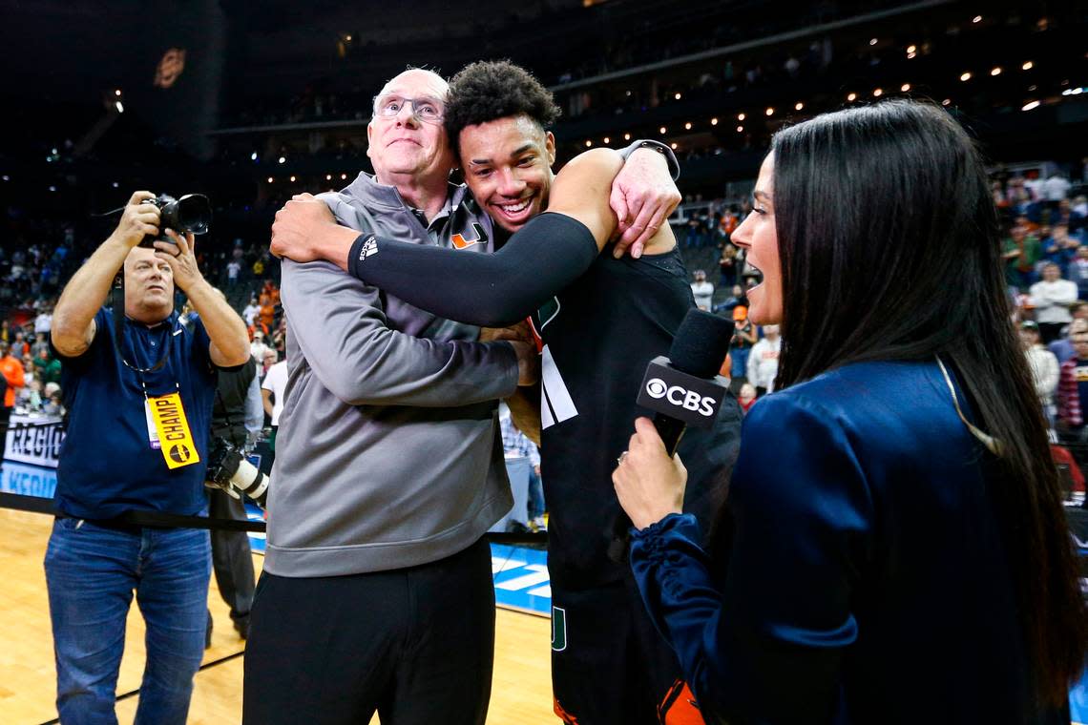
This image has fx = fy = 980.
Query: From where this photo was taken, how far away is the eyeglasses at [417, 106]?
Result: It's about 1.69 meters away.
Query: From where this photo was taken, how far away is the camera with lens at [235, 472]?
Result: It's about 2.64 meters away.
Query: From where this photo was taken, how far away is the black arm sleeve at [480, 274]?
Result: It's about 1.40 meters away.
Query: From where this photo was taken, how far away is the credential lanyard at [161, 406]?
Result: It's about 2.28 meters away.
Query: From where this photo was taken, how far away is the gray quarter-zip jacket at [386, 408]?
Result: It's about 1.53 meters away.
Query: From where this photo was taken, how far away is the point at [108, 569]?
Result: It's about 2.16 meters away.
